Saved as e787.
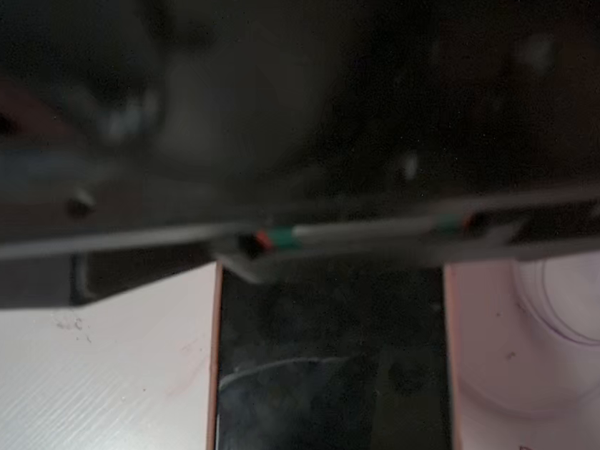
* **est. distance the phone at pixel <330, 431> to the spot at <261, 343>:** 3 centimeters
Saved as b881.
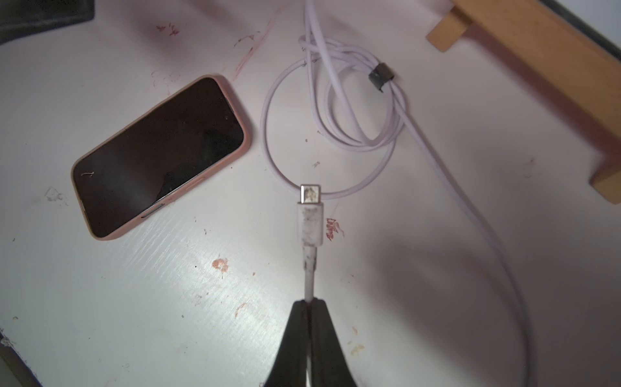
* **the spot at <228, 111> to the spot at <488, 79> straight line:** 21 centimeters
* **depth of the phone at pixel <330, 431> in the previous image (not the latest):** 14 centimeters
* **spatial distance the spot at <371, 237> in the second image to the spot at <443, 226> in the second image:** 5 centimeters
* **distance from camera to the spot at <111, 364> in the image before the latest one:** 26 centimeters
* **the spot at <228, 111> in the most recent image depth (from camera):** 18 centimeters
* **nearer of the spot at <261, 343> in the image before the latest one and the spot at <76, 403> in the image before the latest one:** The spot at <261, 343> in the image before the latest one
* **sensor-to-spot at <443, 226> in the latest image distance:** 16 centimeters
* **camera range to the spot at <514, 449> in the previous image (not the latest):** 22 centimeters
